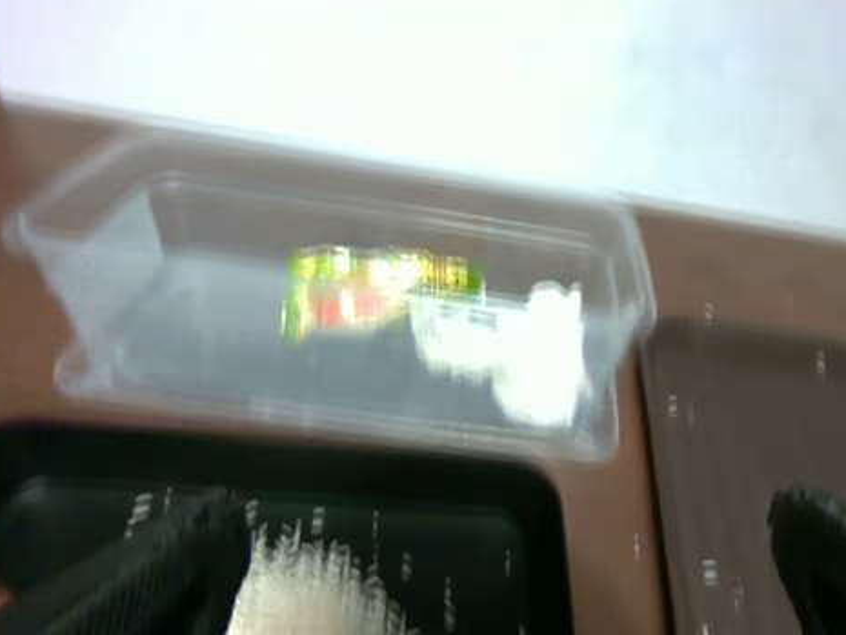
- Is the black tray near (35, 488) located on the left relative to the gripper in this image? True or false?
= true
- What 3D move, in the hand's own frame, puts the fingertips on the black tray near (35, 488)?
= 230mm to the left, then 132mm down, then 146mm forward
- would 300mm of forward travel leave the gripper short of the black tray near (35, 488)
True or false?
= false
